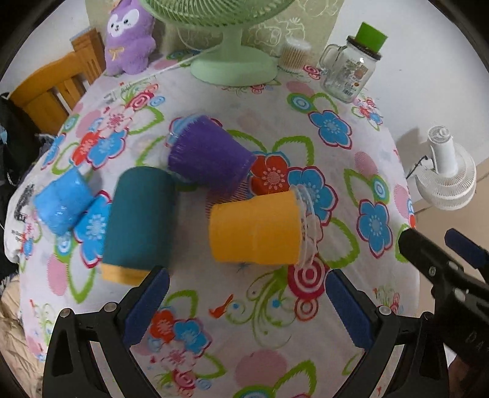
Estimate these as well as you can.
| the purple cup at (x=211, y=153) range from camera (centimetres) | 15.9 |
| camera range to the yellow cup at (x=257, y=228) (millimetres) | 142 |
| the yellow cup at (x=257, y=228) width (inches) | 2.3 |
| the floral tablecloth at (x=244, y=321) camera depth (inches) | 6.7 |
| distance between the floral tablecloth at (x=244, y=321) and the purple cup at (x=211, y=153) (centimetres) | 16.8 |
